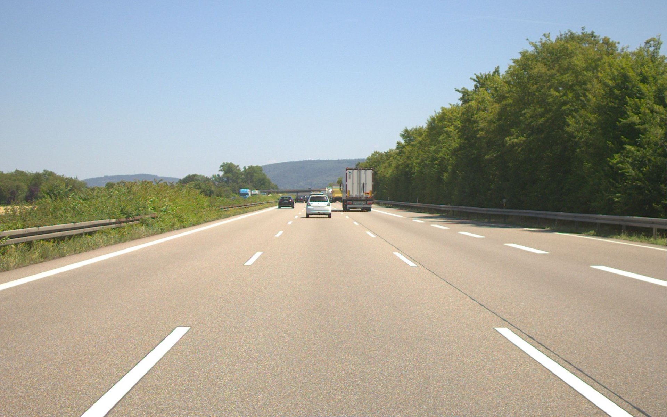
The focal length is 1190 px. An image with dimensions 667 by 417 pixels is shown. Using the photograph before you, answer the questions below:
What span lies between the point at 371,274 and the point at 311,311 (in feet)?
24.5

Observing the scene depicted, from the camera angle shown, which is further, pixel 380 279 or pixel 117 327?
pixel 380 279

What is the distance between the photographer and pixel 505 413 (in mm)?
8407

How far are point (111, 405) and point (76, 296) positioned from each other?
9.27 meters

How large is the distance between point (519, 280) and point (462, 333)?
28.1ft

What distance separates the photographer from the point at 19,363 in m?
10.6

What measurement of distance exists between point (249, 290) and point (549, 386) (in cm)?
989

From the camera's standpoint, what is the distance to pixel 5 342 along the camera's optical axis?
12.1 metres

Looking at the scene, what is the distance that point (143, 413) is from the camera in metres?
8.33

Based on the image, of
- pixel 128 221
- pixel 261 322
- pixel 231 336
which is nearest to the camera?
pixel 231 336

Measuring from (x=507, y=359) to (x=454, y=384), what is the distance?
152cm

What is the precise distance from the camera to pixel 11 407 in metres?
8.52

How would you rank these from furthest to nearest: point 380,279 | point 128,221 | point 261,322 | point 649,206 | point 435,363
point 649,206 > point 128,221 > point 380,279 > point 261,322 > point 435,363

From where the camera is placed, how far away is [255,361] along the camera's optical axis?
429 inches

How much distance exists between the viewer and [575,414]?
27.2 ft

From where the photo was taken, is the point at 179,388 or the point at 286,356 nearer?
the point at 179,388

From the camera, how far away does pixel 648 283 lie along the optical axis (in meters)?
20.9

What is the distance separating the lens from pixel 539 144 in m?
57.7

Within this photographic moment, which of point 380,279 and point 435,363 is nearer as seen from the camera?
point 435,363

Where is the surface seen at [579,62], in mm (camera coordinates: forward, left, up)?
(56242, -11728, 6667)

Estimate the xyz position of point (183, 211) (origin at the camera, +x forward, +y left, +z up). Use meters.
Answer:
(52.24, 6.50, -0.29)

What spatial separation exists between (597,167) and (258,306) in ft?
124

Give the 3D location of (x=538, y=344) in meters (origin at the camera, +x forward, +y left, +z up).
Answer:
(12.29, -2.14, -1.44)
